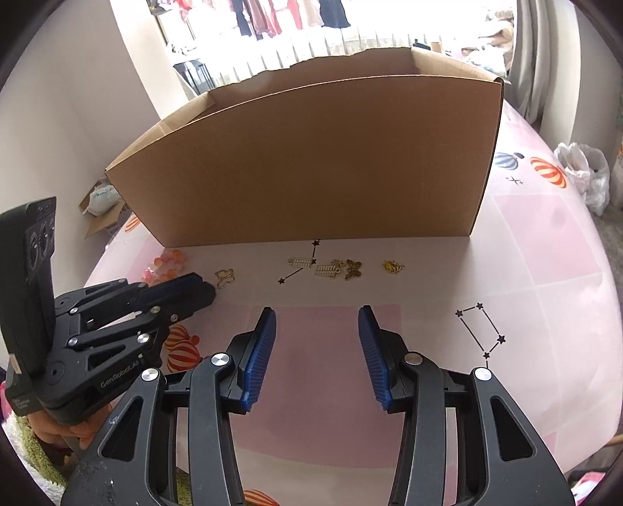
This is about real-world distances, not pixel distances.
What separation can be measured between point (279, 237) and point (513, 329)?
0.183m

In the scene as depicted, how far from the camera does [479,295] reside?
127 mm

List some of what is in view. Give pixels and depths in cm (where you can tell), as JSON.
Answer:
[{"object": "white plastic bag", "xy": [584, 171]}, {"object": "small gold charm", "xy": [394, 267], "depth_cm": 15.5}, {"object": "outline butterfly", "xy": [225, 278], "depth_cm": 18.5}, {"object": "dark gold butterfly", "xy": [353, 269], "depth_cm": 16.2}, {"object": "tall open box", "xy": [312, 163], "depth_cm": 12.8}]

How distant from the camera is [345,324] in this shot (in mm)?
140

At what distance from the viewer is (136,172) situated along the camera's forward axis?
0.469ft

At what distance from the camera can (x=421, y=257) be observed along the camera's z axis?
15.5 centimetres

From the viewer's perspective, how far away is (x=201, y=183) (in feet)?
0.489

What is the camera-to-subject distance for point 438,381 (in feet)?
0.212

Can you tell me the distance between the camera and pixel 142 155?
129mm

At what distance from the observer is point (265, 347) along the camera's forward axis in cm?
10.3

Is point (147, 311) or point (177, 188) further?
point (177, 188)

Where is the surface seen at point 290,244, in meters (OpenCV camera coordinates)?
(-0.022, -0.011, 0.190)

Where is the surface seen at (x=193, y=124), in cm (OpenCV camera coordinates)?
(-7.1, -7.6, 10.9)

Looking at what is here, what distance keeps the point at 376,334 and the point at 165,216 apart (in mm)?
201

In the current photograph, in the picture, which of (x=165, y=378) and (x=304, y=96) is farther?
(x=304, y=96)

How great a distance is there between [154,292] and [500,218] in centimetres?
26.8

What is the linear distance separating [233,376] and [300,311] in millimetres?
80

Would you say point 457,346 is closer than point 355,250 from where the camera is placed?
Yes
